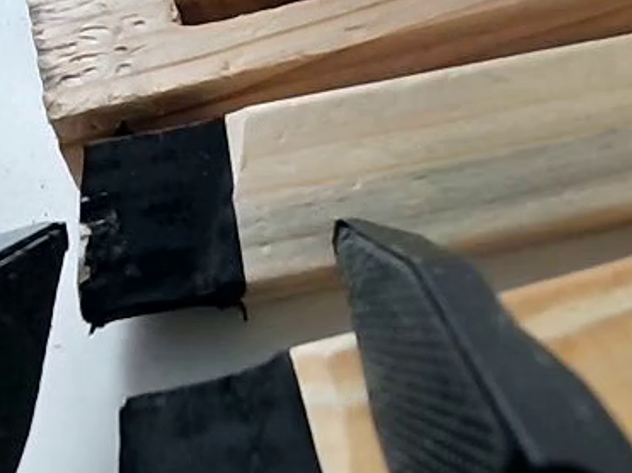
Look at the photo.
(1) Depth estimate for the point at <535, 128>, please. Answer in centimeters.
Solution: roughly 11.4 centimeters
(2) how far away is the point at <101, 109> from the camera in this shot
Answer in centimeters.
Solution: roughly 9.9 centimeters
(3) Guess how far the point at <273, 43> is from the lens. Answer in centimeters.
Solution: roughly 11.0 centimeters
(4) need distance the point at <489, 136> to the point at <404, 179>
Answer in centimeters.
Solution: roughly 2.0 centimeters
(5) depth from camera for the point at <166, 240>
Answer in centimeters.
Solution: roughly 9.5 centimeters
